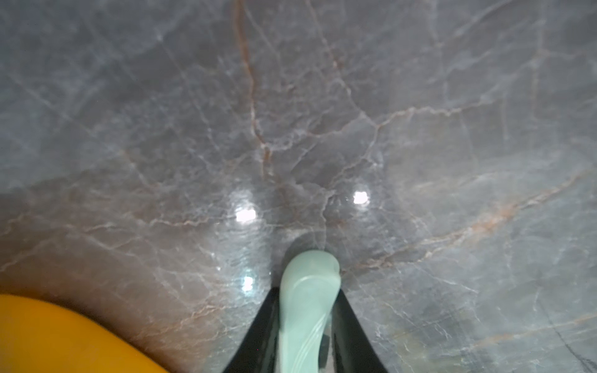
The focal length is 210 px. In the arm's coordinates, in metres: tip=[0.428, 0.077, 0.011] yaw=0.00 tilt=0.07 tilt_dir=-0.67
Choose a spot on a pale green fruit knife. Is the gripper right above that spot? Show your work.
Pale green fruit knife: at (308, 310)
Spot straight below the gripper: (304, 300)
Offset right in the image: about 0.001 m
Offset up in the image: about 0.006 m (measured parallel to the ground, though from here the point appears below the landing spot)
Image right, in the arm's axes = (cos(yaw), sin(yaw)) = (cos(0.00), sin(0.00)) = (1.000, 0.000)
Image up, in the arm's axes = (-sin(yaw), cos(yaw)) = (0.000, 1.000)
Move = offset right * image right + offset up * image up = 0.001 * (1.000, 0.000) + 0.006 * (0.000, 1.000) = (0.001, 0.006) m
Goal = tip + move = (0.428, 0.077) + (0.001, 0.006) = (0.429, 0.083) m
Length of the move = sqrt(0.001^2 + 0.006^2) = 0.006 m
Lined up (within 0.02 m)? 0.006 < 0.02, so yes
